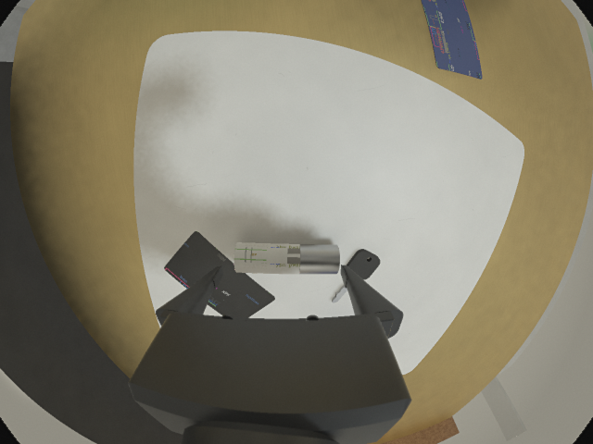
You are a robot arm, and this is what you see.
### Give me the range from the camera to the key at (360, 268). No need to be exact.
The range from the camera to the key at (360, 268) is 16 cm.

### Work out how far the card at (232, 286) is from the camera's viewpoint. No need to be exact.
The card at (232, 286) appears at a camera distance of 17 cm.

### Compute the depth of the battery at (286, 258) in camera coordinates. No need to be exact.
The camera depth at the battery at (286, 258) is 14 cm.

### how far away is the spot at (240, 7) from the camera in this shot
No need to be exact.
The spot at (240, 7) sits 9 cm from the camera.

